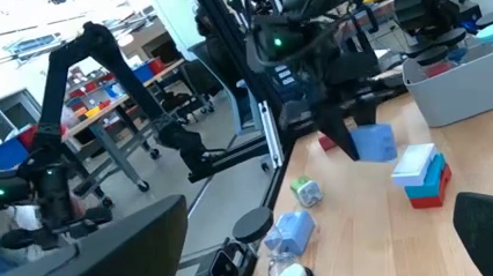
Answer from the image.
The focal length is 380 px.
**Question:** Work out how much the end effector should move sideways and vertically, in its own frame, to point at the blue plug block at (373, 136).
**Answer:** 98 millimeters right / 104 millimeters down

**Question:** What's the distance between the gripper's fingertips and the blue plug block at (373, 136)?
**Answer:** 399 millimeters

